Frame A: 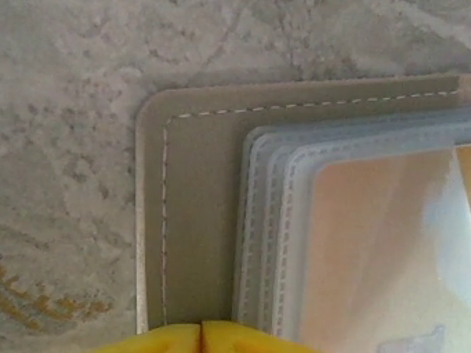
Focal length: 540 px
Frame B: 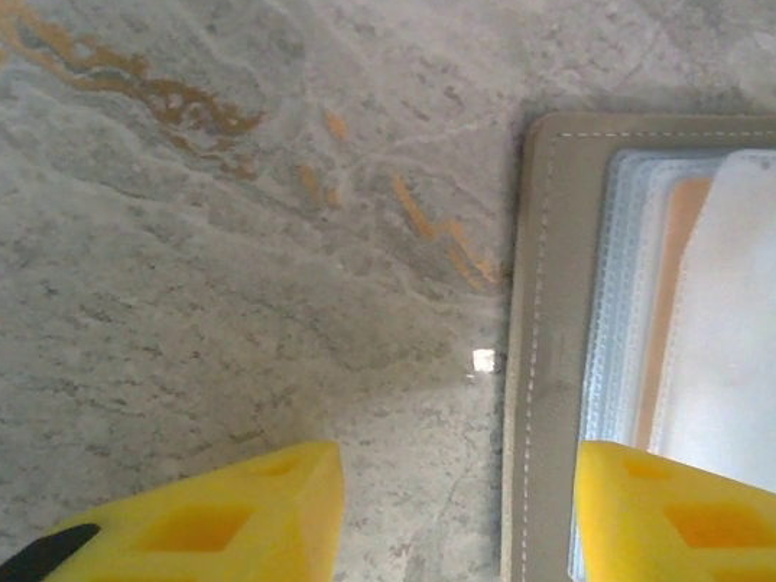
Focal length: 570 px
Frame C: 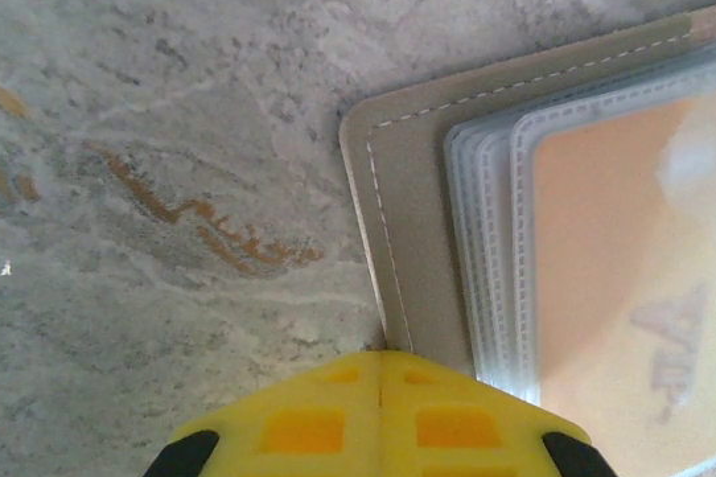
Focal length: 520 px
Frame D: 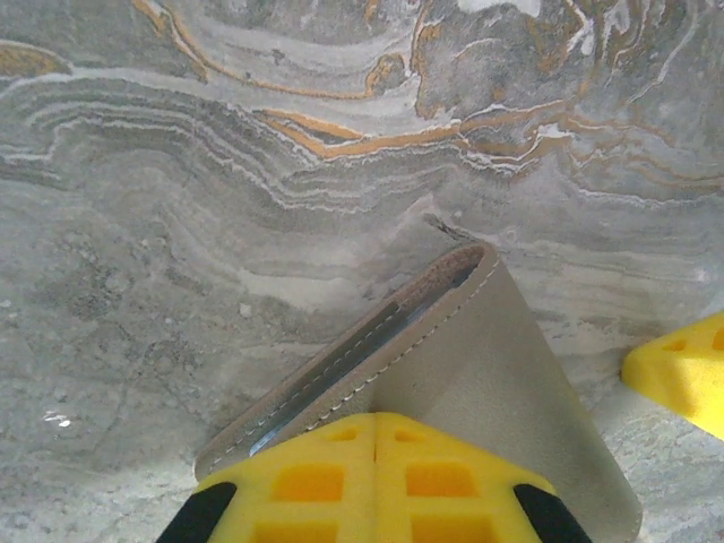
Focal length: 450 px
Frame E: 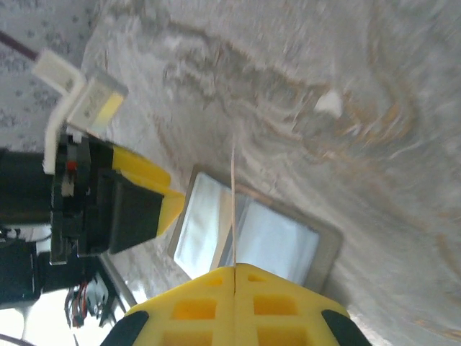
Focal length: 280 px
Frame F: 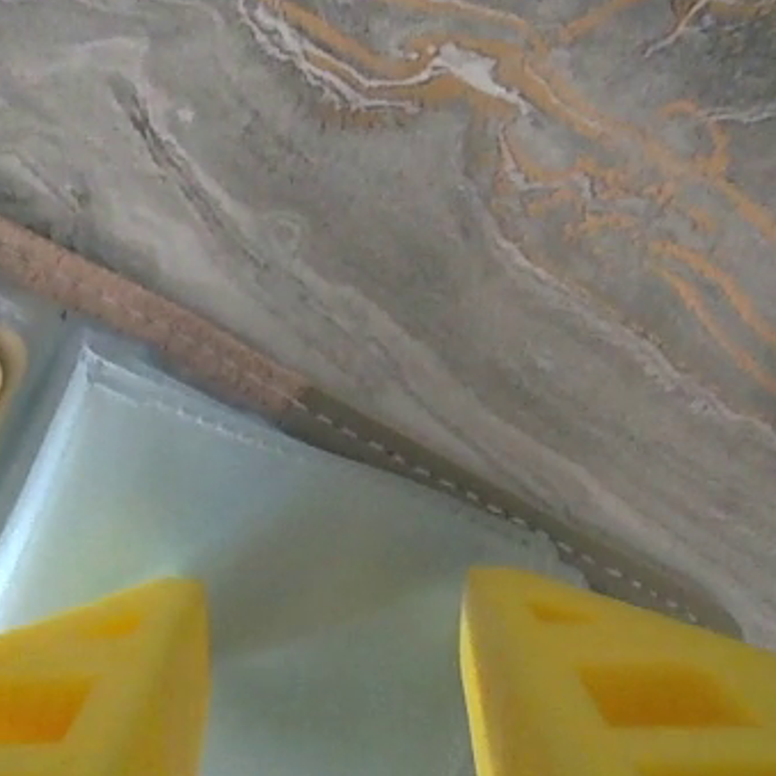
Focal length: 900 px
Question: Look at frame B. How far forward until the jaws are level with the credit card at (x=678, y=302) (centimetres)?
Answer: approx. 2.8 cm

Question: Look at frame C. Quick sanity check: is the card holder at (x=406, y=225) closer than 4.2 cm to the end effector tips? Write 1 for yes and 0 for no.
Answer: 1

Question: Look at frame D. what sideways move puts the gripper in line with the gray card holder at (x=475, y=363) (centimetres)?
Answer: right by 2.2 cm

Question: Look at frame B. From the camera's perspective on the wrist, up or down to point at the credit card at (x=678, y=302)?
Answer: up

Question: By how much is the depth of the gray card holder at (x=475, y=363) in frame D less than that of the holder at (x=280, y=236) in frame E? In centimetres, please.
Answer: 11.6 cm

